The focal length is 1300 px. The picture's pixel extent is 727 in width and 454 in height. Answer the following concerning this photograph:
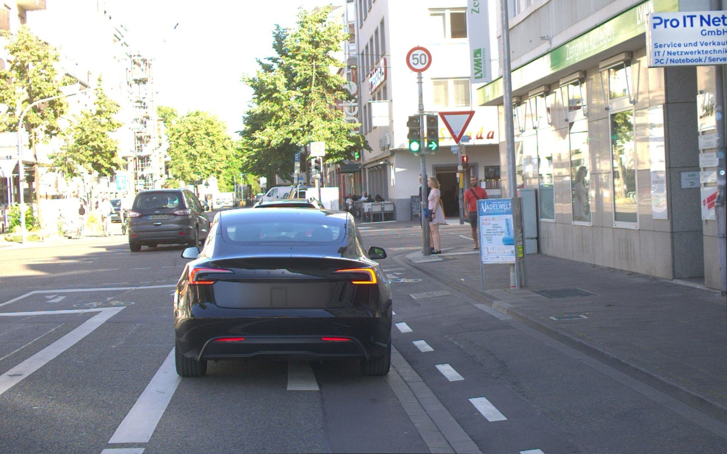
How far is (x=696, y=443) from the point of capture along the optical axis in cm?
759

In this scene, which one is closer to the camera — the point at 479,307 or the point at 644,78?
the point at 479,307

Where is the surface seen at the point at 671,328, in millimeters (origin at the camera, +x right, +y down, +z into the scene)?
(3103, 1051, 12986)

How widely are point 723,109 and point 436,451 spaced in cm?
885

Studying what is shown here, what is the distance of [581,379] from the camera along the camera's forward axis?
10.4 m

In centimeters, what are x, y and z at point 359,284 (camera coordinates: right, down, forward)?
(-1, 48, 1015)

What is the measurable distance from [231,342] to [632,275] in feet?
35.9

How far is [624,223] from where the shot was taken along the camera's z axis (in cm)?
2032

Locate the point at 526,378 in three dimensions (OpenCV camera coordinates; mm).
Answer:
(1361, 1276, 10688)

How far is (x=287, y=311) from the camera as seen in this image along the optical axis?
10.1 m

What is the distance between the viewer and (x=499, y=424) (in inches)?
346

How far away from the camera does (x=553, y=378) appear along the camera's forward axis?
34.8ft

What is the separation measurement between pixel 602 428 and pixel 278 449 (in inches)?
82.0

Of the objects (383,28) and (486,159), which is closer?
(486,159)

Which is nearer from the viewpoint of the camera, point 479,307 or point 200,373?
point 200,373

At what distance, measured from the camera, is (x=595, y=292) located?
17.5m

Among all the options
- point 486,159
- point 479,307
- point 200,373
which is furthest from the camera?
point 486,159

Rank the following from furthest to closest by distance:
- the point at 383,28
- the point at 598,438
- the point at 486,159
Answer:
1. the point at 383,28
2. the point at 486,159
3. the point at 598,438

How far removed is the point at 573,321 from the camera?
14.0 m

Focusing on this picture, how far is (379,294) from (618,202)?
1129 cm

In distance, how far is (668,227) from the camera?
18.0 m

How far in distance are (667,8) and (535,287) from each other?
14.4 feet

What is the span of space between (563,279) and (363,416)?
11247 millimetres
